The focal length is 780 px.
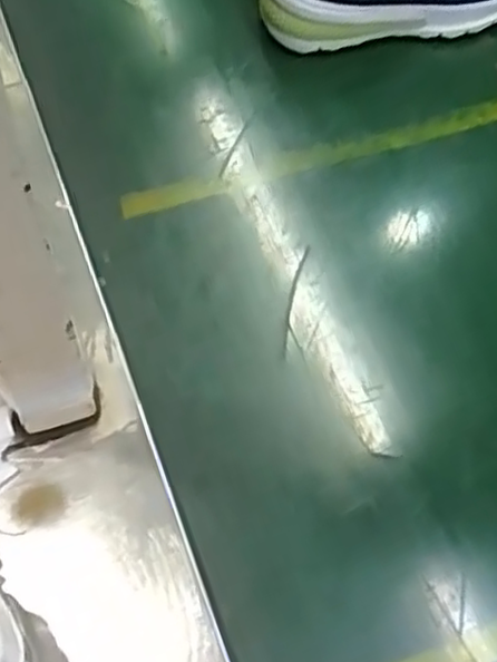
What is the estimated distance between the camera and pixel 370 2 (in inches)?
24.15

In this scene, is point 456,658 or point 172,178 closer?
point 456,658

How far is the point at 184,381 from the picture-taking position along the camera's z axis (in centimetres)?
50.1

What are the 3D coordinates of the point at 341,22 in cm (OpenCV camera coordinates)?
(7.4, -24.5, 62.2)

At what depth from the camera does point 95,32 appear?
64.6 centimetres

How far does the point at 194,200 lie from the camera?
569 mm

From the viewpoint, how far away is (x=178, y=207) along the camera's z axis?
56.6 cm

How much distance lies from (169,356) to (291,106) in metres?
0.27

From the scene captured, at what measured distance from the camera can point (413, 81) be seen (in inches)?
26.31

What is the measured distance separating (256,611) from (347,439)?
0.12 meters

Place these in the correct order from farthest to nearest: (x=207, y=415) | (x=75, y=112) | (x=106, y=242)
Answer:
(x=75, y=112), (x=106, y=242), (x=207, y=415)

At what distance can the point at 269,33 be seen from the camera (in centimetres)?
63.3

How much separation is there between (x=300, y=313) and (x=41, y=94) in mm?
291

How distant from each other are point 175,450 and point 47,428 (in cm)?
8.2

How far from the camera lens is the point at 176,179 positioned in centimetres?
58.1

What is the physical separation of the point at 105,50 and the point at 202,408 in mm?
329

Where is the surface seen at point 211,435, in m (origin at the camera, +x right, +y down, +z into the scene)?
(-0.024, 0.066, 0.489)

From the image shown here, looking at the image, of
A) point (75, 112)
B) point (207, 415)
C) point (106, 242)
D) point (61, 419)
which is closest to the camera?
point (61, 419)

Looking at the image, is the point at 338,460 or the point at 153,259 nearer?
the point at 338,460

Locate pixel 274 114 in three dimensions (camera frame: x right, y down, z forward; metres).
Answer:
(0.022, -0.182, 0.656)

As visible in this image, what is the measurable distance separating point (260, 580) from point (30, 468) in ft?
0.48

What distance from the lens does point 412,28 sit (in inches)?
25.45
